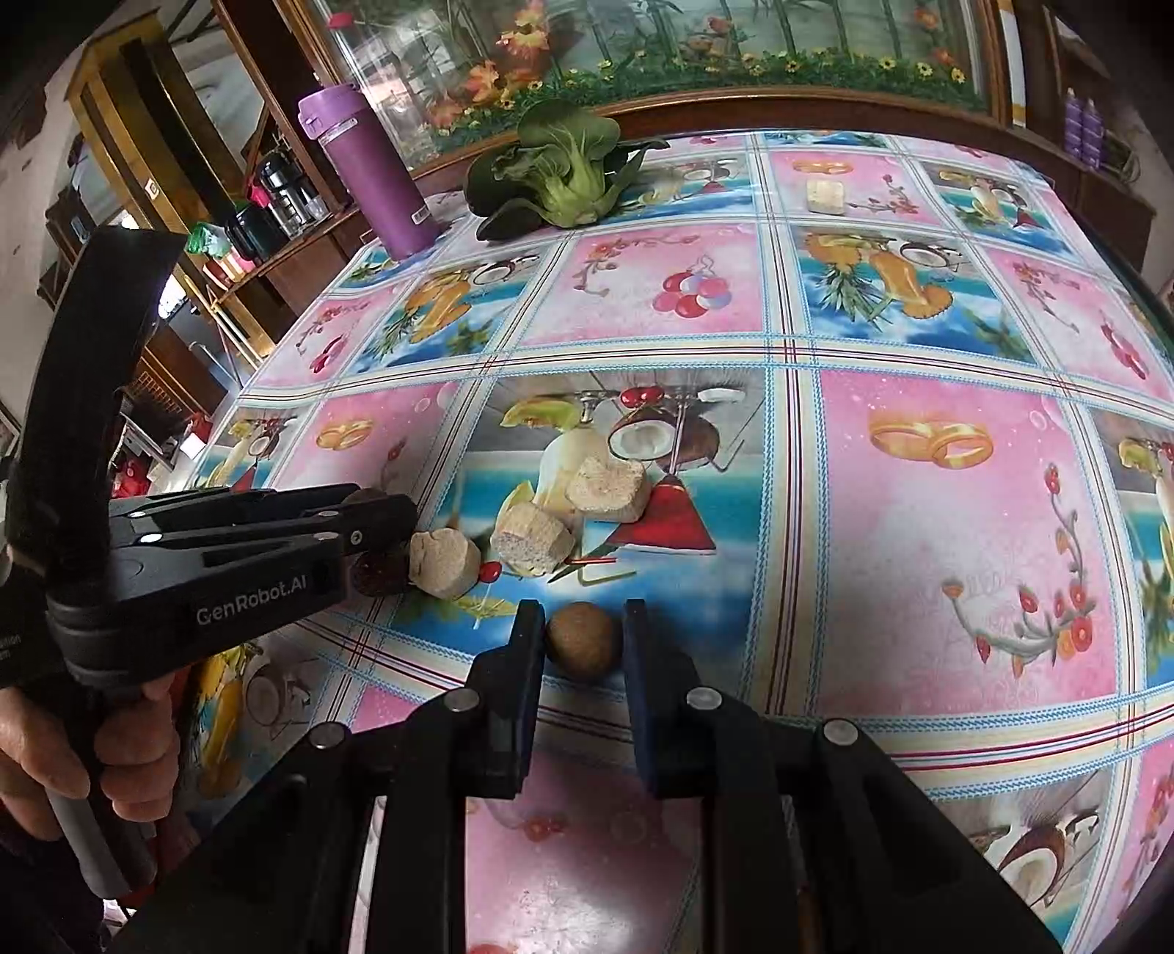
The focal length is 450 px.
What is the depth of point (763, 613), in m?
0.12
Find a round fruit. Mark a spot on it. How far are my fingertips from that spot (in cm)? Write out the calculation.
Where the fingertips would meet: pixel (585, 621), depth ~ 12.9 cm
Round fruit: pixel (584, 641), depth ~ 10.8 cm
Forward = object depth - fingertip depth = 10.8 - 12.9 = -2.1 cm
Right of the fingertips ~ -0.1 cm
Down from the fingertips ~ -0.1 cm
Total distance = sqrt(forward**2 + right**2 + down**2) = sqrt((-2.1)**2 + (-0.1)**2 + (-0.1)**2) = 2.1 cm
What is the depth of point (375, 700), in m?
0.14
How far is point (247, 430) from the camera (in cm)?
29.3
